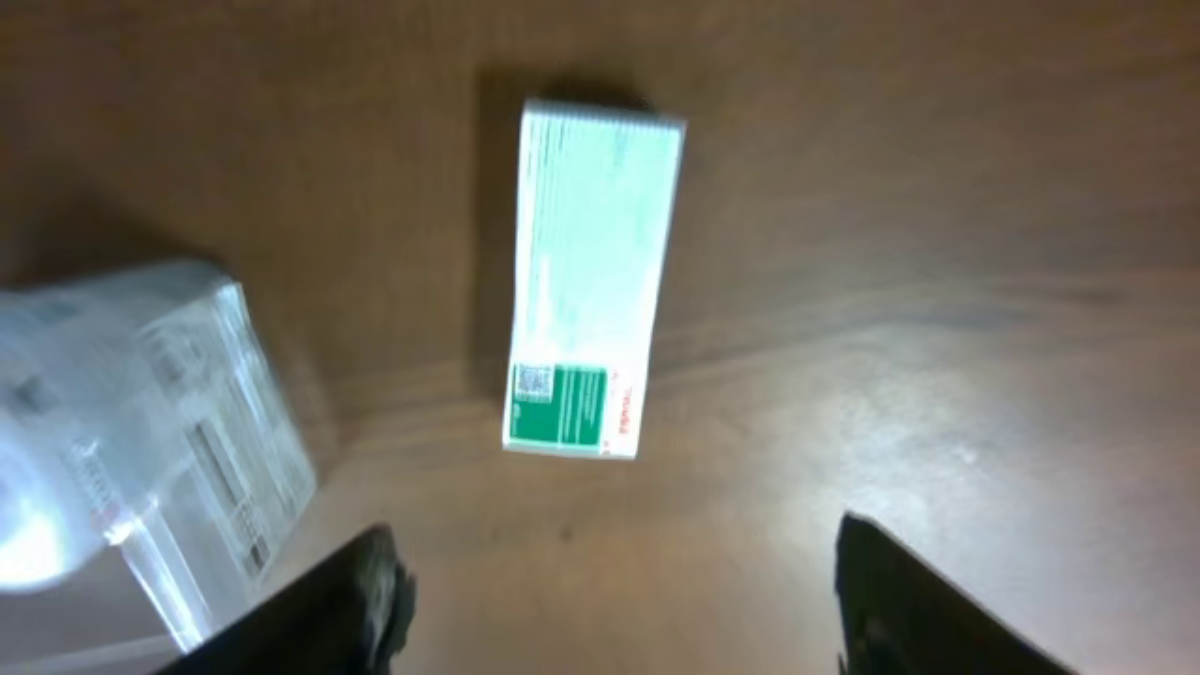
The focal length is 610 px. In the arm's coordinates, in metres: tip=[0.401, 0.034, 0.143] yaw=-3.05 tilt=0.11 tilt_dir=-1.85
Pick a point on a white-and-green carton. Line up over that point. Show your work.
White-and-green carton: at (602, 152)
Spot straight below the gripper: (581, 320)
Offset right in the image: about 0.007 m
Offset up in the image: about 0.057 m
Image right, in the arm's axes = (cos(yaw), sin(yaw)) = (cos(-3.05), sin(-3.05)) = (-0.996, -0.091)
Image up, in the arm's axes = (-sin(yaw), cos(yaw)) = (0.091, -0.996)
Move = offset right * image right + offset up * image up = 0.007 * (-0.996, -0.091) + 0.057 * (0.091, -0.996) = (-0.002, -0.057) m
Target = tip + move = (0.401, 0.034) + (-0.002, -0.057) = (0.399, -0.023) m
Length of the move = sqrt((-0.002)^2 + (-0.057)^2) = 0.057 m
Lined up before moving (within 0.02 m)? 0.057 >= 0.02, so no
